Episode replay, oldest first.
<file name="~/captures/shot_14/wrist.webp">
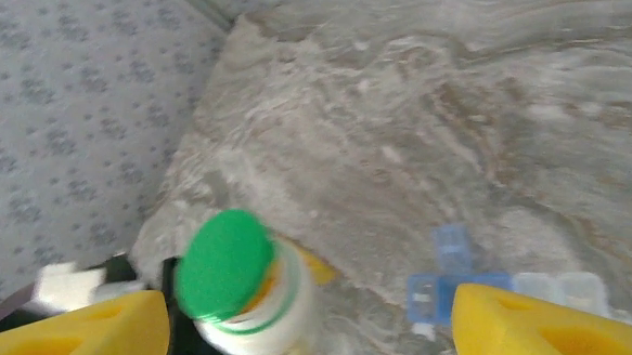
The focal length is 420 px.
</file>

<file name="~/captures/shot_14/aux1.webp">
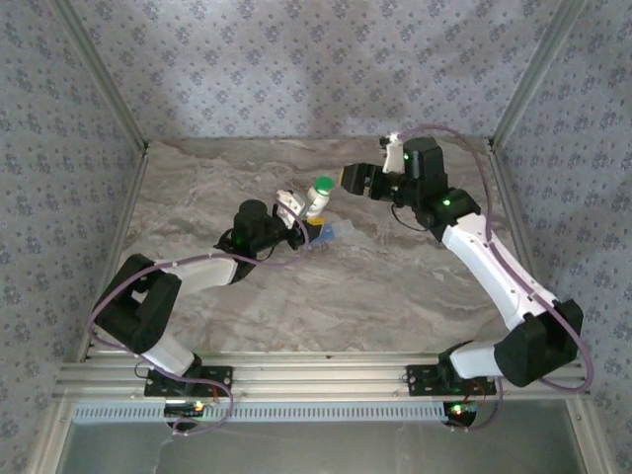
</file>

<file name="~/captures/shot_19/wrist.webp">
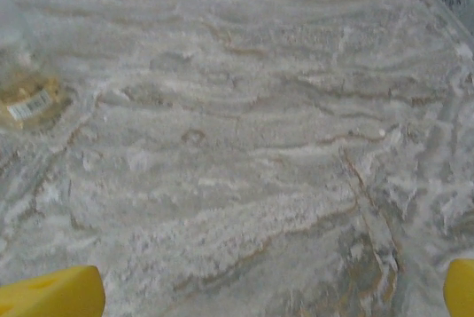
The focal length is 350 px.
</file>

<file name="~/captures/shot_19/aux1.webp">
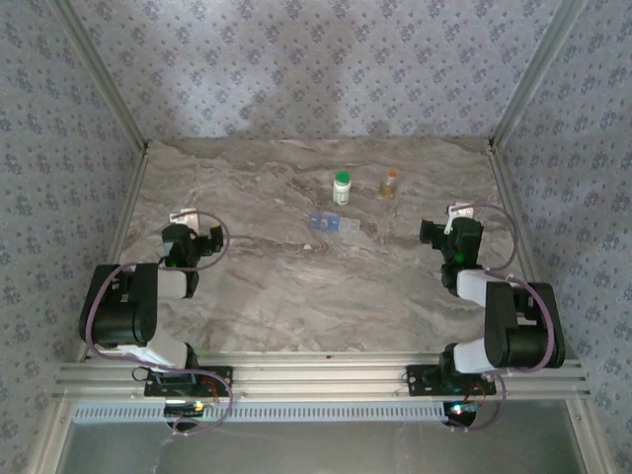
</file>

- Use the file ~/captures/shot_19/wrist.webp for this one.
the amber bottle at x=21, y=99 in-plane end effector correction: left: 150mm and up: 11mm
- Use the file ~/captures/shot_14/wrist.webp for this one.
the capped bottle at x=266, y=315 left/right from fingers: left: 15mm
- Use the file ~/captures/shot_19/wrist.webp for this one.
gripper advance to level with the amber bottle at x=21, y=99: 129mm
